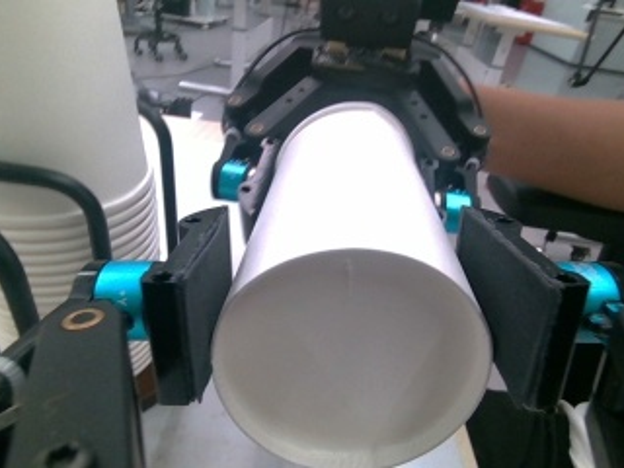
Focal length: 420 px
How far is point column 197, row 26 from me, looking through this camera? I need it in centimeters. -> Roughly 367.9 cm
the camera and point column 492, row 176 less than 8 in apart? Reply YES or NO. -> NO
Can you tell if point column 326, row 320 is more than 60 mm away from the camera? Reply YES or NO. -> YES
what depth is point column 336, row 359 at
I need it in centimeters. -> Roughly 8.2 cm
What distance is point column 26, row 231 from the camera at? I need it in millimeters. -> Roughly 140 mm
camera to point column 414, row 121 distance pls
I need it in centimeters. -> Roughly 17.8 cm
